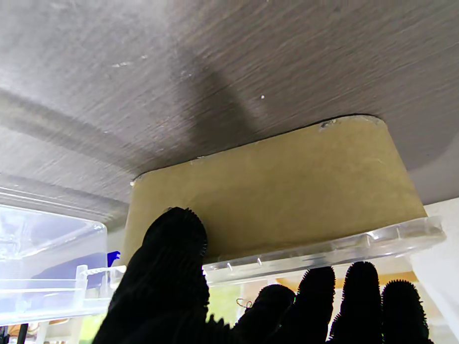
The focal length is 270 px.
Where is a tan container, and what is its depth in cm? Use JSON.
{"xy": [311, 186], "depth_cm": 9.5}
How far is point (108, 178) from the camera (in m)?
0.137
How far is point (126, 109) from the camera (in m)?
0.091
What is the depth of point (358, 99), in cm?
9.9
